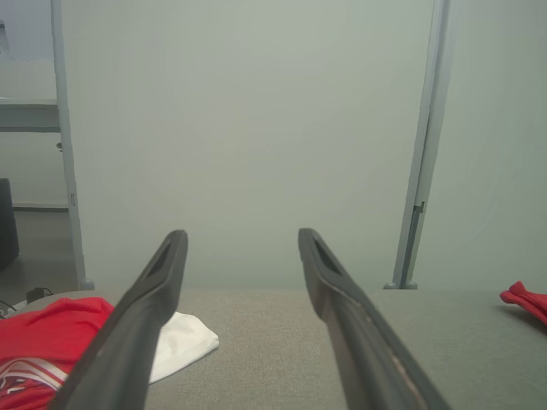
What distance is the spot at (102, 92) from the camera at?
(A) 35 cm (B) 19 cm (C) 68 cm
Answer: C
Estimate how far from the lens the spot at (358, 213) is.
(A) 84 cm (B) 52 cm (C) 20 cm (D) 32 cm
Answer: A
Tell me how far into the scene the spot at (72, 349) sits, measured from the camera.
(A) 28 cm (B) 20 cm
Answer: A
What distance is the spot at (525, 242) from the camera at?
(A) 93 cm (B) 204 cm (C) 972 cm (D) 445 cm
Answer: A
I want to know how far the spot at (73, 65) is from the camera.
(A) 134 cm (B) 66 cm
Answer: B
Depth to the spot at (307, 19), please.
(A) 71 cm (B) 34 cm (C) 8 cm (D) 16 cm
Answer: A
